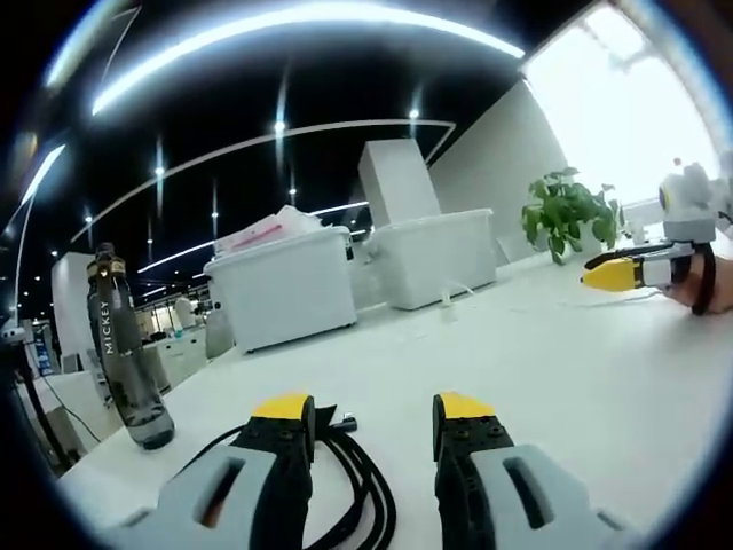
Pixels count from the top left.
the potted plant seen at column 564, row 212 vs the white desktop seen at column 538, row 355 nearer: white desktop
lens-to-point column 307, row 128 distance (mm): 2391
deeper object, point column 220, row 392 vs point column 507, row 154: point column 507, row 154
